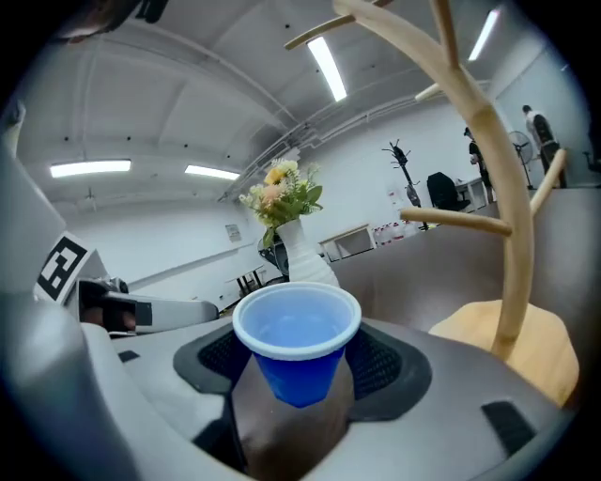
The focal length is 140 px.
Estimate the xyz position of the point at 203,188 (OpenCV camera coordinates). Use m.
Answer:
(-2.435, -1.423, 3.000)

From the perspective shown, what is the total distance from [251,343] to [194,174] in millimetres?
3655

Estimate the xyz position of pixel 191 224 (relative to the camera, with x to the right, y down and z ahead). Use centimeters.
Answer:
(-261.3, -48.2, 287.4)

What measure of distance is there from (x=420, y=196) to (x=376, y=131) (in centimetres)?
169.0

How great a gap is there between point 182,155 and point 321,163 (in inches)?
116.08

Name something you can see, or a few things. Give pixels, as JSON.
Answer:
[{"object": "wooden mug tree", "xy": [516, 214]}]

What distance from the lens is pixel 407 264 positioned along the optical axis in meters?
0.300

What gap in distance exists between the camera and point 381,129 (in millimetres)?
2298

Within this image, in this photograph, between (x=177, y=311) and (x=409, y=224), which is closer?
(x=177, y=311)

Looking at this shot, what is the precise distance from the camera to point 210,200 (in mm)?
3476

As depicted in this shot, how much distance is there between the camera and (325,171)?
3083mm

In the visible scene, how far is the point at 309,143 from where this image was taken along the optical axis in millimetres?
2661

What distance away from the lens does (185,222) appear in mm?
2768

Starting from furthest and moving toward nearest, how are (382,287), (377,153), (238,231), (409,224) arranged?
(238,231) > (377,153) > (409,224) > (382,287)

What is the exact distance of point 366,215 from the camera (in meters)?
2.872

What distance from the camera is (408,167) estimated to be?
2.253 meters

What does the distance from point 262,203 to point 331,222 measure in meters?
3.171

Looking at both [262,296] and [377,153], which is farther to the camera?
[377,153]
